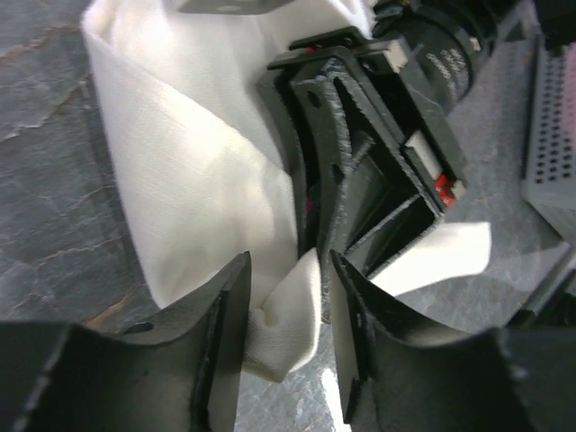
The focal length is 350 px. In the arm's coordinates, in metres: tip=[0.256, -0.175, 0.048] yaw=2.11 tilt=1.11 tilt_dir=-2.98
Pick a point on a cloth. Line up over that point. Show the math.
Cloth: at (204, 186)
Going straight down, the gripper lands at: (241, 260)
Gap right in the picture ≈ -0.022 m
Gap up in the picture ≈ 0.035 m
Picture right, in the arm's axes = (cos(yaw), sin(yaw)) = (cos(2.11), sin(2.11)) = (-0.513, 0.858)
Picture up, in the arm's axes = (-sin(yaw), cos(yaw)) = (-0.858, -0.513)
Move = gap right * picture right + gap up * picture up = -0.022 * (-0.513, 0.858) + 0.035 * (-0.858, -0.513) = (-0.019, -0.037) m
Target = tip + move = (0.256, -0.175) + (-0.019, -0.037) = (0.237, -0.212) m
Length of the move = sqrt((-0.019)^2 + (-0.037)^2) = 0.042 m
Lined up to begin with (within 0.02 m)? 0.042 >= 0.02, so no
